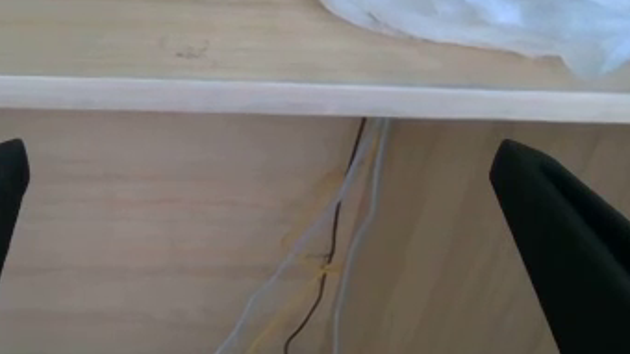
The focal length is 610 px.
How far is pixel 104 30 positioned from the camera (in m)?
0.339

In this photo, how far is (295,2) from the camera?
0.414 m

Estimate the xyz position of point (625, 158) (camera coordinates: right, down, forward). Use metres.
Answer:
(0.225, -0.013, 0.485)

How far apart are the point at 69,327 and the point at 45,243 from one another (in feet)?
0.732

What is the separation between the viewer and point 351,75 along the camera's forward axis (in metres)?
0.337

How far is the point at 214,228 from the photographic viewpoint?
3.202ft

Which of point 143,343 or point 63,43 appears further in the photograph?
point 143,343

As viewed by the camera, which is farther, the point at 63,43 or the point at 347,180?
the point at 347,180

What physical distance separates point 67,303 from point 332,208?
1.672 ft

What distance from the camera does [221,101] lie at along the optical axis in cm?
31.3

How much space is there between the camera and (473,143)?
676 mm

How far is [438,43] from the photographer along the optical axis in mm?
386

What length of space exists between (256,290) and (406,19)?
77.9 cm

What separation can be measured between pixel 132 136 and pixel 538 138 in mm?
529

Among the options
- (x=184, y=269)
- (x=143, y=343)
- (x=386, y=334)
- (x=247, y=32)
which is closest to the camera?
(x=247, y=32)

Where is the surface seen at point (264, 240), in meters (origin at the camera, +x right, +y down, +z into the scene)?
(-0.088, 0.108, 1.008)

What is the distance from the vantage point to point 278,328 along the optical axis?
3.704ft

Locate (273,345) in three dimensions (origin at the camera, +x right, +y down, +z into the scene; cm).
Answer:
(-8.3, 32.7, 115.7)

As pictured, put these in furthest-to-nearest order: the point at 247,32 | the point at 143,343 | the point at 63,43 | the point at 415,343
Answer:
the point at 143,343
the point at 415,343
the point at 247,32
the point at 63,43

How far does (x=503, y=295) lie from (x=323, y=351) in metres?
0.603

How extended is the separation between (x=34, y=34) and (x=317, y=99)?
6.49 inches

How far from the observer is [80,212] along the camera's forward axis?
2.975 ft
